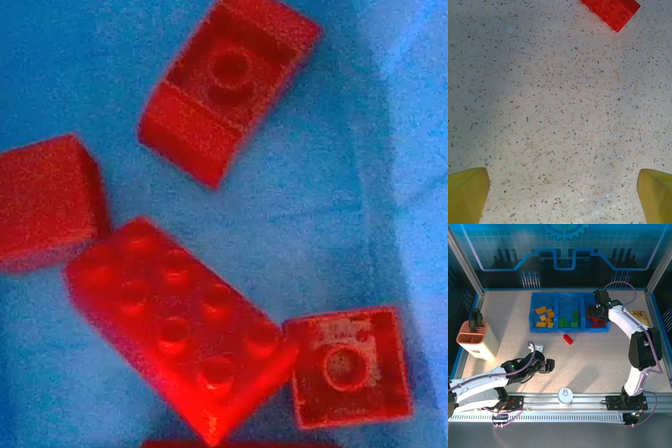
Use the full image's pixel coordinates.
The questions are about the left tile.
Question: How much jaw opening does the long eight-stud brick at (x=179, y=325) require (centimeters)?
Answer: About 3.6 cm across.

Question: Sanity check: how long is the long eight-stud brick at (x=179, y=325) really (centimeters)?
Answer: 6.9 cm.

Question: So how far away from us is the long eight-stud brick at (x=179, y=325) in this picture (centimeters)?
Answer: Around 17.7 cm.

